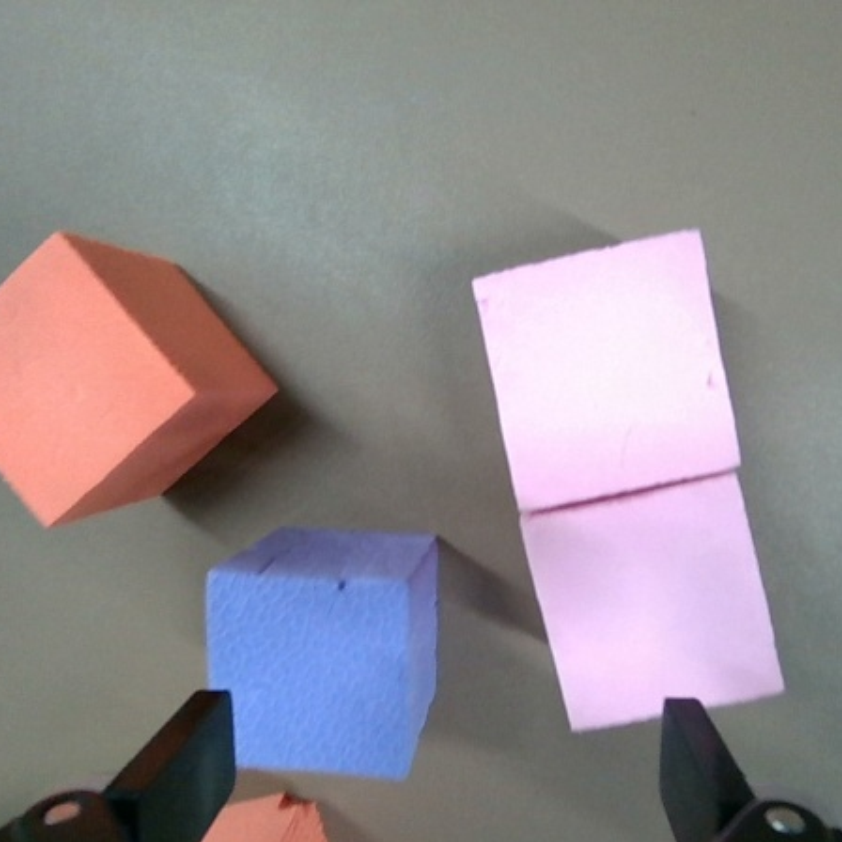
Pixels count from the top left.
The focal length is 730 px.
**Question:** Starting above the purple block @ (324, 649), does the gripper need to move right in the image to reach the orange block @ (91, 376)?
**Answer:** no

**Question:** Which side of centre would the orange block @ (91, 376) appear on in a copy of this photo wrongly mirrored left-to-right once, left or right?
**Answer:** right

